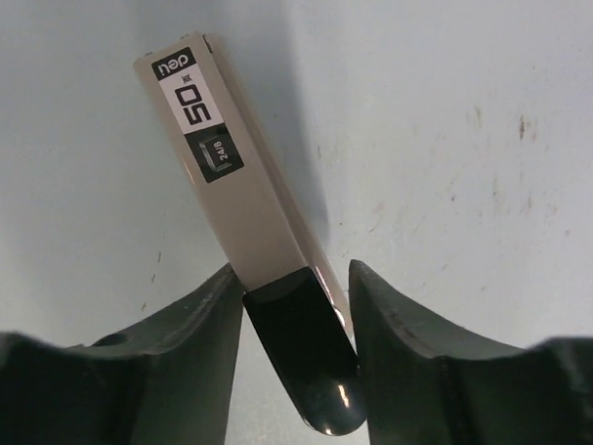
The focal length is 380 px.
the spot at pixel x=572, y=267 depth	7.6 inches
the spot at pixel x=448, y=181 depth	6.8 inches
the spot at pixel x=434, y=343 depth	2.7 inches
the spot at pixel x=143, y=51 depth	5.6 inches
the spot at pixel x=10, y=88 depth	5.6 inches
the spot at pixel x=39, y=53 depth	5.5 inches
